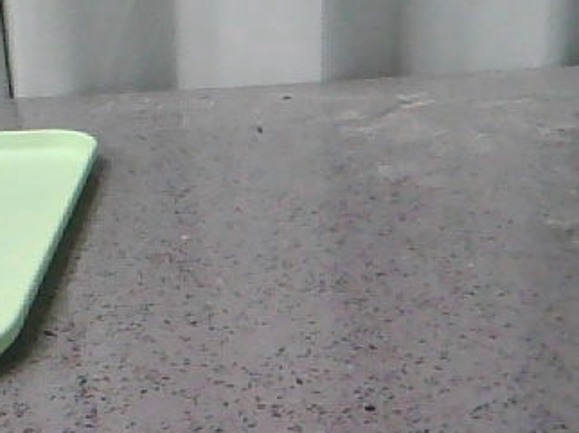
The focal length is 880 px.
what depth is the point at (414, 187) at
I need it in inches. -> 17.8 in.
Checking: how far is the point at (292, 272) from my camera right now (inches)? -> 14.4 in.
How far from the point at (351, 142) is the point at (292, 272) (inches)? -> 6.8 in.
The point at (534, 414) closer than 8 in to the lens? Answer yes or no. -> No.
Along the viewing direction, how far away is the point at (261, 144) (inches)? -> 20.7 in.
